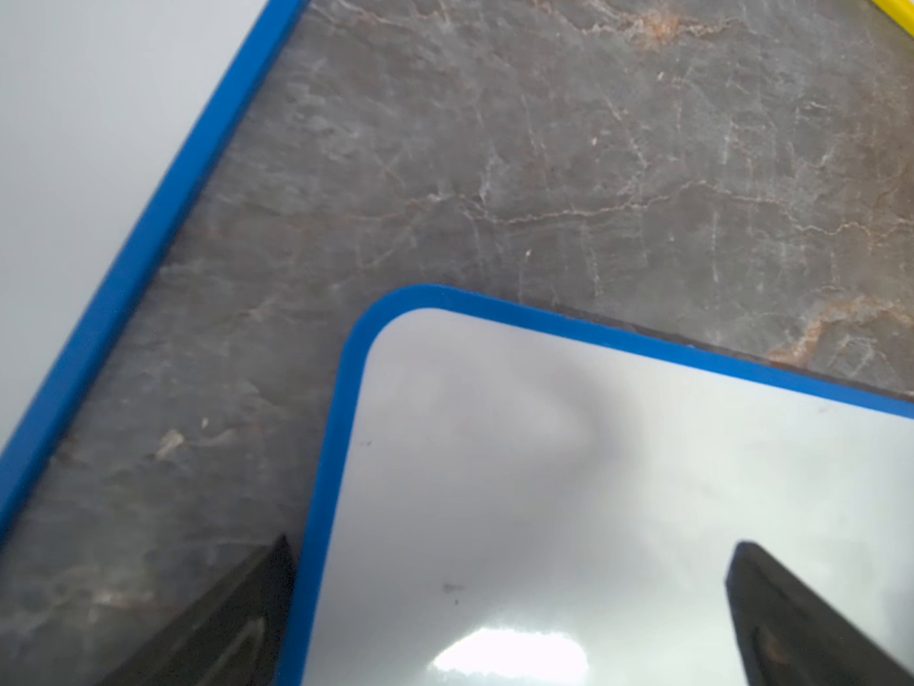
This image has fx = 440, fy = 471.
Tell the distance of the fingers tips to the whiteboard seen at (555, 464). 3.2 centimeters.
